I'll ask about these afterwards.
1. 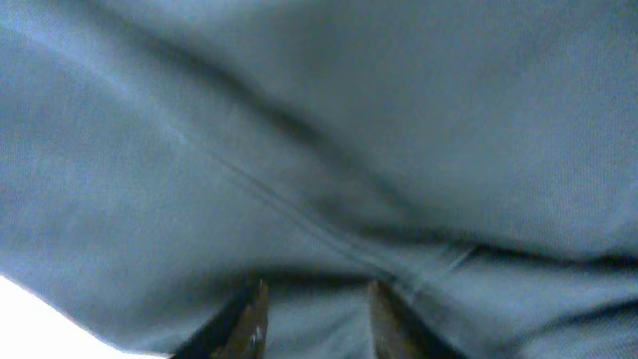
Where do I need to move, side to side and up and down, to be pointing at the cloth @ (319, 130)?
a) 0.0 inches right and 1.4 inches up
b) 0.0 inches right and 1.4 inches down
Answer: a
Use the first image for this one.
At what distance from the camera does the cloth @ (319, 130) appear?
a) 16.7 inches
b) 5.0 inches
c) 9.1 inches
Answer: b
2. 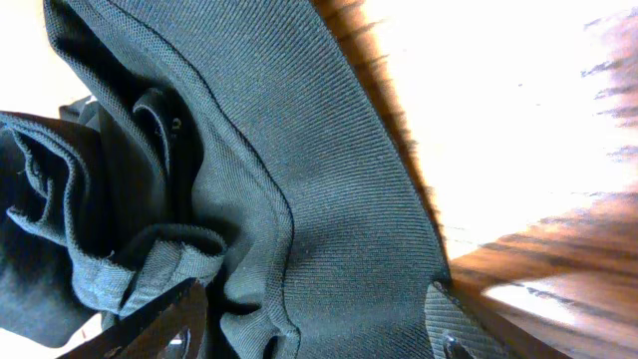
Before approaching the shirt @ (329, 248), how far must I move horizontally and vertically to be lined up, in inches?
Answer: 0.2 inches right and 0.1 inches up
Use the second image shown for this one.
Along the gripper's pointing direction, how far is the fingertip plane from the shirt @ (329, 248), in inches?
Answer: 0.8 inches
